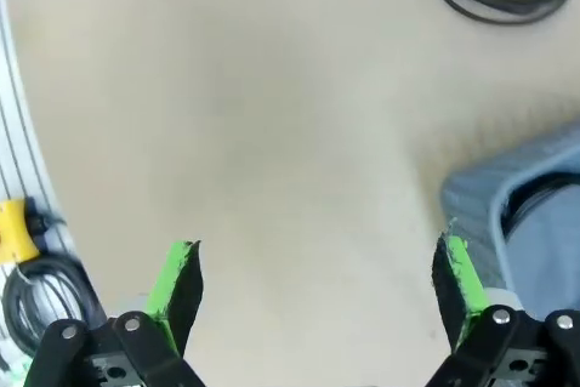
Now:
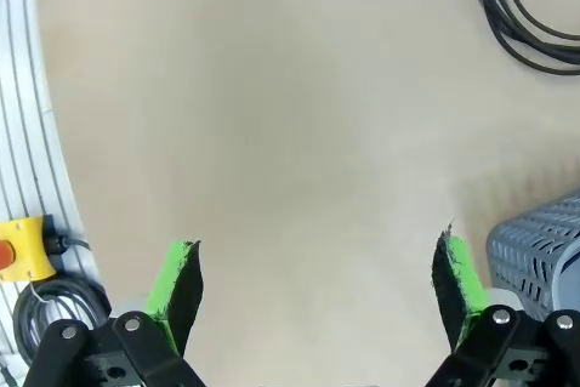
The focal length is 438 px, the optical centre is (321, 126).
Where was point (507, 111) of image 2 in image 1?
[453, 62]
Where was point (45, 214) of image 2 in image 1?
[26, 195]
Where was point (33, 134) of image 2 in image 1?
[10, 119]
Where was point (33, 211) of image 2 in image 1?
[15, 193]
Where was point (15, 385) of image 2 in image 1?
[8, 369]
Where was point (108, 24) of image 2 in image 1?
[69, 6]
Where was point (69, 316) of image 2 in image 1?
[56, 296]
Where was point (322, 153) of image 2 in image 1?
[270, 111]
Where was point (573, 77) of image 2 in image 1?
[520, 27]
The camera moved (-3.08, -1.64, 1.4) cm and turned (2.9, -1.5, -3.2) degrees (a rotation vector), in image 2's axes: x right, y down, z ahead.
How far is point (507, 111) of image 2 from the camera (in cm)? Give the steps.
Same point in image 1: (453, 62)
Lens distortion: too large to triangulate
Depth by eye ≈ 33.1 cm
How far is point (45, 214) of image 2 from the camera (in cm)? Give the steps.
Same point in image 1: (26, 195)
Lens distortion: too large to triangulate
Depth by eye ≈ 45.8 cm
